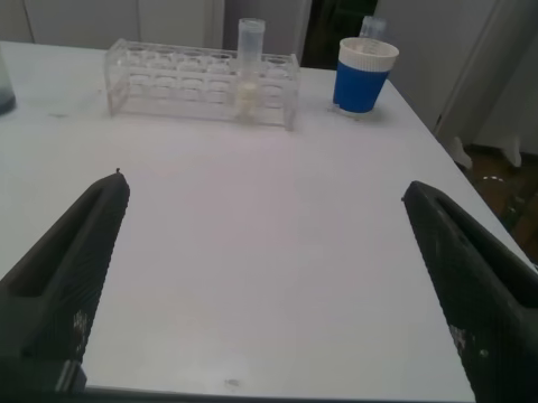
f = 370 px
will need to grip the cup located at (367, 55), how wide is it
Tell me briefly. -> Close to 6.4 centimeters.
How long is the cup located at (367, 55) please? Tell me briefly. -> Around 9.9 centimeters, longest side.
